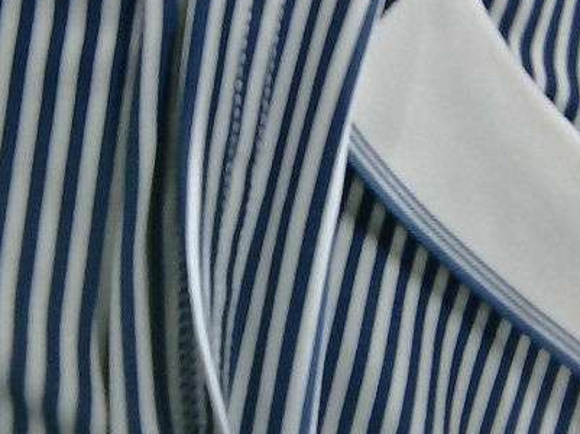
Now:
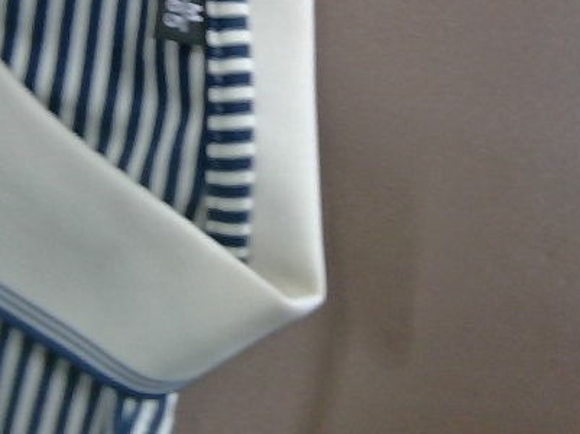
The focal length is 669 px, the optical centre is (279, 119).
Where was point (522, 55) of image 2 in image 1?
out of view
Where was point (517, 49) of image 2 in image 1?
out of view
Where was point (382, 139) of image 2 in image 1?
out of view
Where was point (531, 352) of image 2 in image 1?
out of view
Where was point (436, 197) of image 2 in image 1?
out of view
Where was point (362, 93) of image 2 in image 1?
out of view
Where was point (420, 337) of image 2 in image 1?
out of view
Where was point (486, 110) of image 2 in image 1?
out of view
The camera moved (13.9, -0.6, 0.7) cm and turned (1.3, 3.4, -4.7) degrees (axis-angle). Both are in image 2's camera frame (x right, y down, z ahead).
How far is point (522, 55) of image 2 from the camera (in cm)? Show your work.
In image 1: out of view, so can't triangulate
Depth by eye ≈ 19.9 cm
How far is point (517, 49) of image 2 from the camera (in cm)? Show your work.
In image 1: out of view, so can't triangulate
Depth by eye ≈ 19.9 cm
